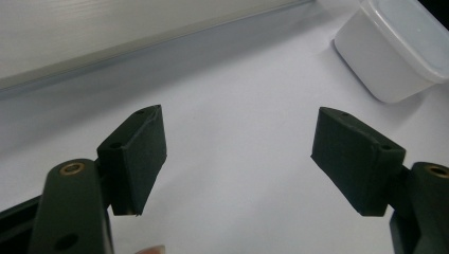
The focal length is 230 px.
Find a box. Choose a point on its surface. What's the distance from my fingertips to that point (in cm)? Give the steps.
Where the fingertips would meet: at (234, 117), depth: about 10.8 cm
Box: at (395, 52), depth: about 24.3 cm
Forward = object depth - fingertip depth = 24.3 - 10.8 = 13.5 cm
Right of the fingertips: about 17.8 cm
Down from the fingertips: about -7.5 cm
Distance = sqrt(forward^2 + right^2 + down^2) = sqrt(13.5^2 + 17.8^2 + (-7.5)^2) = 23.6 cm
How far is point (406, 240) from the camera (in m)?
0.07
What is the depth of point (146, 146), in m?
0.09
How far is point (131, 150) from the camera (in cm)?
7.5
